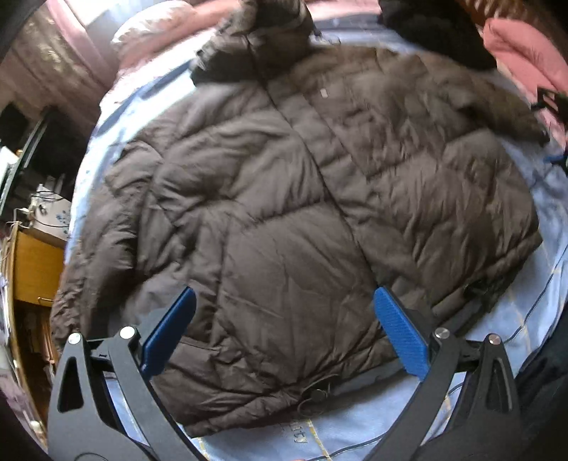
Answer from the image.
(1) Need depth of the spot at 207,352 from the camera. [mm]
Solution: about 190 mm
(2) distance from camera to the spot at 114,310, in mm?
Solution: about 230 mm
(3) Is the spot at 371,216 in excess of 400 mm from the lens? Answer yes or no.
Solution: no
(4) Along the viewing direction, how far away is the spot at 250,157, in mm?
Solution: about 277 mm
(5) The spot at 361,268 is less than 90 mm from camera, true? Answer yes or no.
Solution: no
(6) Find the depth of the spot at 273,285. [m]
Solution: about 0.217 m
